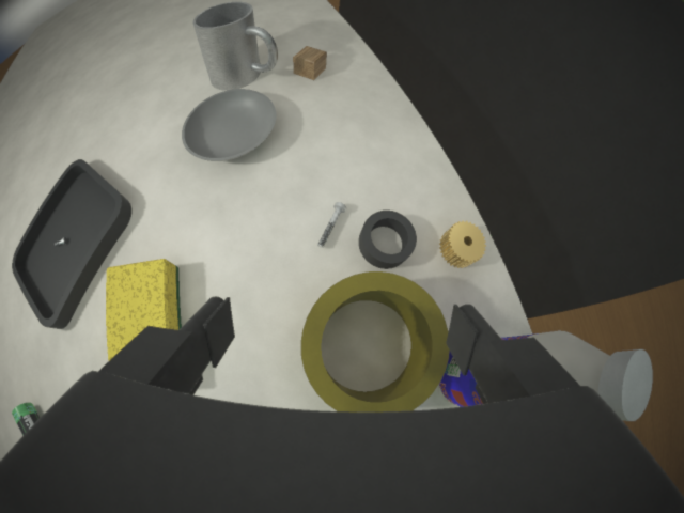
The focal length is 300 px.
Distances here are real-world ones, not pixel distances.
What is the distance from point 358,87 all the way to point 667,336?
7.854 feet

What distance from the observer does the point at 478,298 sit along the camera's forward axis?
0.833 ft

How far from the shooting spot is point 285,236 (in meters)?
0.26

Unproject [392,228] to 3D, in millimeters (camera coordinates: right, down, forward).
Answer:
(46, -26, 264)

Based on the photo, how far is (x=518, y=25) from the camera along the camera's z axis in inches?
15.17

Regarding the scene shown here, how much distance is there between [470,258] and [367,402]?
149mm

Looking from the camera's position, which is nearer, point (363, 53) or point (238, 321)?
point (238, 321)

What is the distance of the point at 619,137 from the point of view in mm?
308

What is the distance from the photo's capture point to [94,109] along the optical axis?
0.935 ft

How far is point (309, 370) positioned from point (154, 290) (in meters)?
0.14

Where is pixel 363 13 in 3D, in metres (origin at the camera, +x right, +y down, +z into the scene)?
(0.084, -0.936, 0.870)

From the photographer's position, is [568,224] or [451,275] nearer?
[451,275]

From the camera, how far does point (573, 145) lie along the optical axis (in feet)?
1.35

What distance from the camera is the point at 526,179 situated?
0.56 metres

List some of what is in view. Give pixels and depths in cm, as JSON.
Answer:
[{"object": "bowl", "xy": [228, 125], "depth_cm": 28.1}, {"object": "sponge", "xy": [140, 300], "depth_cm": 19.9}, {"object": "bolt", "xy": [331, 222], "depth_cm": 25.3}, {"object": "gear", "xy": [456, 246], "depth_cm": 24.3}, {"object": "tray", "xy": [80, 226], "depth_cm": 23.4}, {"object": "block", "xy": [309, 62], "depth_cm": 28.9}]

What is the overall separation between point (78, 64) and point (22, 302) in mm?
456

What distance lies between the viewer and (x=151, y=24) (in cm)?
35.3

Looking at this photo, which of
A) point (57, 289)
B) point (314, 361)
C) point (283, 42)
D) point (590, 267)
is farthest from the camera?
point (590, 267)
